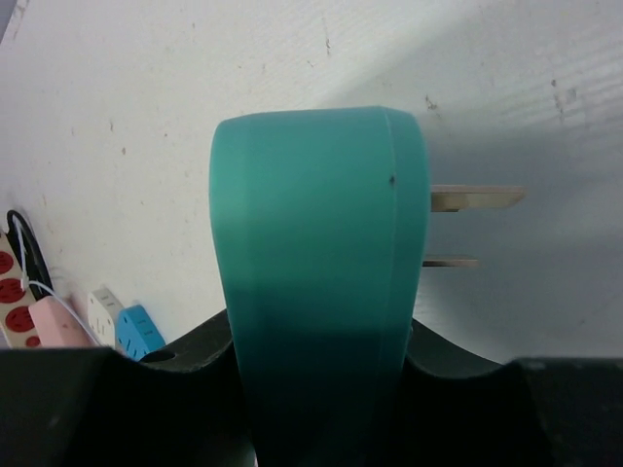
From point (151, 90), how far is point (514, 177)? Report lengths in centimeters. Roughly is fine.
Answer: roughly 25 cm
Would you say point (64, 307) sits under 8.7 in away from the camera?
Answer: No
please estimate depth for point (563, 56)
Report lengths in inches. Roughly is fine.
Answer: About 5 in from the camera.
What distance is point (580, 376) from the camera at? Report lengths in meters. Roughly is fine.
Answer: Somewhere near 0.03 m.
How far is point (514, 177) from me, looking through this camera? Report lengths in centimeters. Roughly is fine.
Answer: That's 14 cm.
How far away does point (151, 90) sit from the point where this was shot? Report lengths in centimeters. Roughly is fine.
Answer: Looks like 27 cm.
